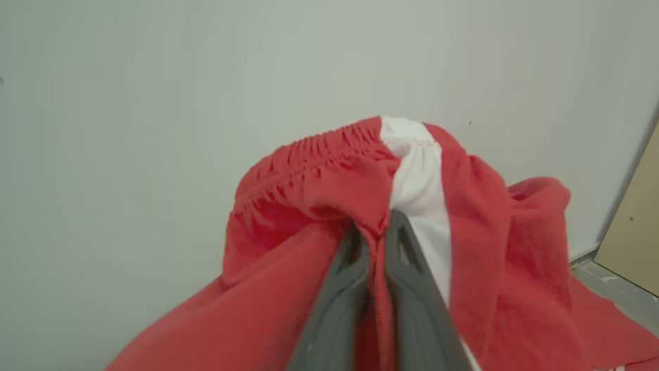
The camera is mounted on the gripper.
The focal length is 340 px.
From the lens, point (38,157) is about 334 mm away.
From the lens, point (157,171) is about 387 mm away.
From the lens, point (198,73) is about 376 mm away.
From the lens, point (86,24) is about 323 mm away.
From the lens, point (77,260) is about 373 mm away.
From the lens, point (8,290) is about 349 mm away.
